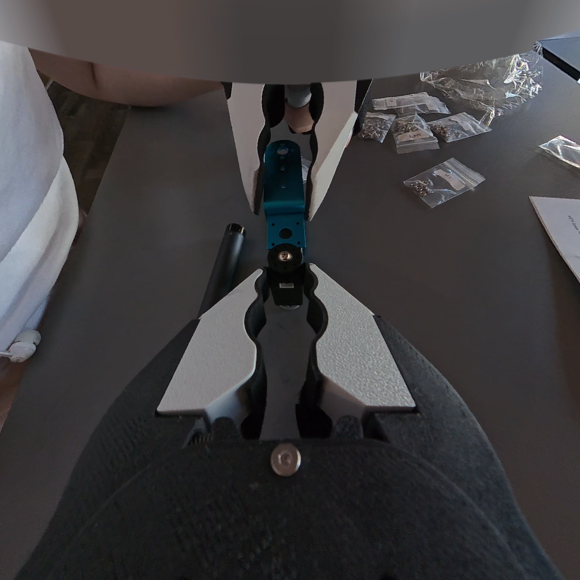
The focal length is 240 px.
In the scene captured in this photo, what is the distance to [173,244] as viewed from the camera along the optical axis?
8.14 inches

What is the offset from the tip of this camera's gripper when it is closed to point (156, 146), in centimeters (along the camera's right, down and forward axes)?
(-14.9, -14.8, 12.1)

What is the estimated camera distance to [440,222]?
209 millimetres

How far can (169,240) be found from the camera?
0.21m

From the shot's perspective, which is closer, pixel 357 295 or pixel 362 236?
pixel 357 295

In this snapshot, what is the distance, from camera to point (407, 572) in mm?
37

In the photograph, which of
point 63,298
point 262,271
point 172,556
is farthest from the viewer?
point 63,298

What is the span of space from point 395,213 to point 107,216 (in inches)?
10.31

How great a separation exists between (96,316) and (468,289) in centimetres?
27.2

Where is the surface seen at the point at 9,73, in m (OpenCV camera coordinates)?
(-0.185, -0.143, 0.160)

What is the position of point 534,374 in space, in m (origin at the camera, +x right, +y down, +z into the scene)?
(0.149, 0.051, 0.149)

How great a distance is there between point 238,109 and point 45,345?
0.20 m

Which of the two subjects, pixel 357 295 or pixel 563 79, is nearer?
pixel 357 295

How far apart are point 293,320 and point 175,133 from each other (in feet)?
0.89

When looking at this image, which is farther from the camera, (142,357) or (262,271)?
(142,357)

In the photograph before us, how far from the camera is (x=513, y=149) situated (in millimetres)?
252

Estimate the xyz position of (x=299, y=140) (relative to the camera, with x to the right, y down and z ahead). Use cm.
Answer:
(1.1, -16.8, 27.3)

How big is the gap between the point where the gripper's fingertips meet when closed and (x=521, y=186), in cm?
24.4

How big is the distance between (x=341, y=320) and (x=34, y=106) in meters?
0.27

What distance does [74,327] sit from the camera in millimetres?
173

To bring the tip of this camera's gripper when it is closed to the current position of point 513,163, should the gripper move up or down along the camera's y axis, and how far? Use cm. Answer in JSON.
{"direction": "up", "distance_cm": 11.2}

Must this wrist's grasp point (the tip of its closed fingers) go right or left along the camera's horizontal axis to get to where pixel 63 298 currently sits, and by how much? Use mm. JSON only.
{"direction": "left", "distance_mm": 170}

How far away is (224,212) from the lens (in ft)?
0.73

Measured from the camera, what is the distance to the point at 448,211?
0.706 ft

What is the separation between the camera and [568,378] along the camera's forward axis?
14.7 cm

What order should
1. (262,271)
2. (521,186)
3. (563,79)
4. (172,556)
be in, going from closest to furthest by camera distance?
(172,556) → (262,271) → (521,186) → (563,79)

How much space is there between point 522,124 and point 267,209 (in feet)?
1.08
